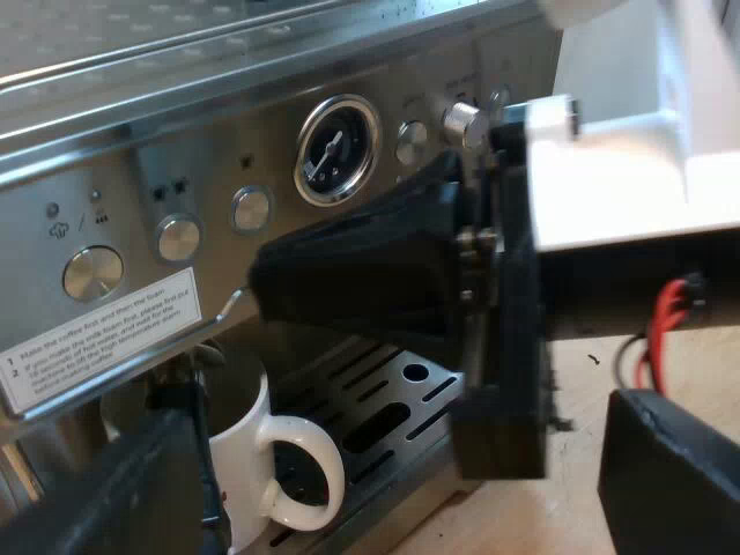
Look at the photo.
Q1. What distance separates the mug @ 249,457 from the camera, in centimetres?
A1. 34.6 centimetres.

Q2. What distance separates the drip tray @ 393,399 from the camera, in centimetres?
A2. 47.5 centimetres.

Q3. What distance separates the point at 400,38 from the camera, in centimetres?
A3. 26.8 centimetres.

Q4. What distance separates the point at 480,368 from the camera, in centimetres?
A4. 16.2 centimetres.

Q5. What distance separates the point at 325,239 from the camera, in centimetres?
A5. 21.4 centimetres.

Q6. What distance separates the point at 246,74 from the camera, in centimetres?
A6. 22.7 centimetres.

